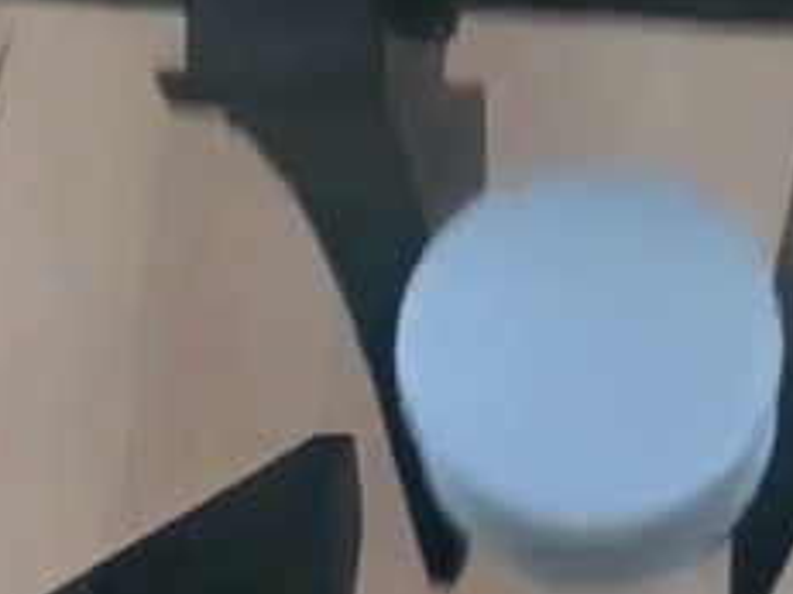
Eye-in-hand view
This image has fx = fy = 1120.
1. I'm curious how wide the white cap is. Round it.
0.04 m.
